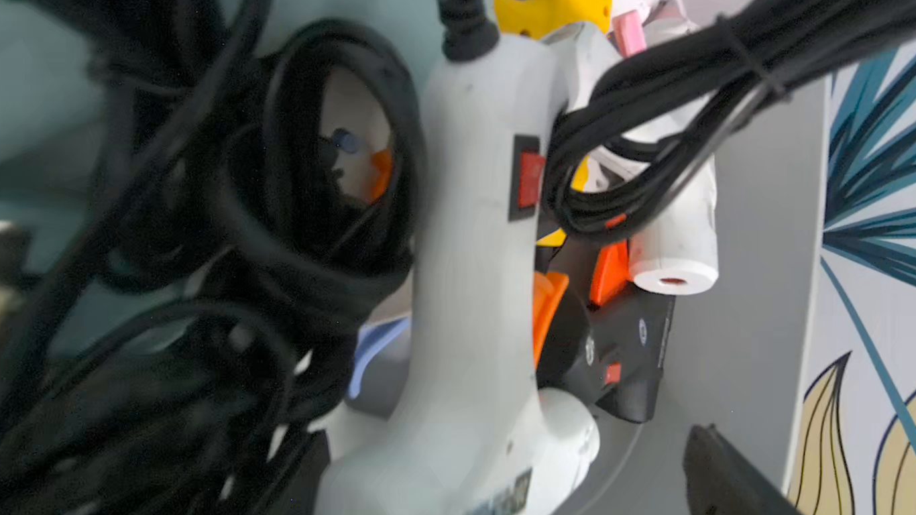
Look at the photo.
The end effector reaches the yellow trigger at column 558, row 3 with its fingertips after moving 20 mm right, 72 mm up and 132 mm forward.
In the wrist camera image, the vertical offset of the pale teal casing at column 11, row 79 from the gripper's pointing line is 71 mm up.
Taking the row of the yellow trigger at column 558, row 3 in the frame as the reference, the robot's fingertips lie below it.
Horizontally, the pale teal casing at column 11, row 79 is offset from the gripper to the left.
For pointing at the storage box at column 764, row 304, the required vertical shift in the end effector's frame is down.
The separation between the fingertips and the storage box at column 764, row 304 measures 216 mm.
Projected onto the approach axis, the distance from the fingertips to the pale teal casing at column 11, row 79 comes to 12 mm.
